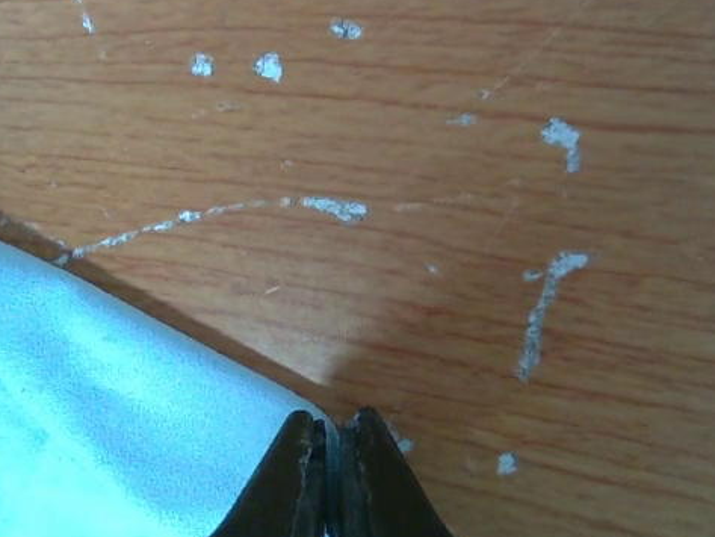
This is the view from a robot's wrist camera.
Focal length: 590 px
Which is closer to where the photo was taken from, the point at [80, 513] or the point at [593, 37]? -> The point at [593, 37].
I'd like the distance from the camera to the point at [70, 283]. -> Approximately 10.7 centimeters.
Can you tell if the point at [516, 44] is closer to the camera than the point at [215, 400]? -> Yes.
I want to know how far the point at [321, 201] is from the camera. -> Approximately 9.3 centimeters.
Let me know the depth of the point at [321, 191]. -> Approximately 9.3 centimeters.
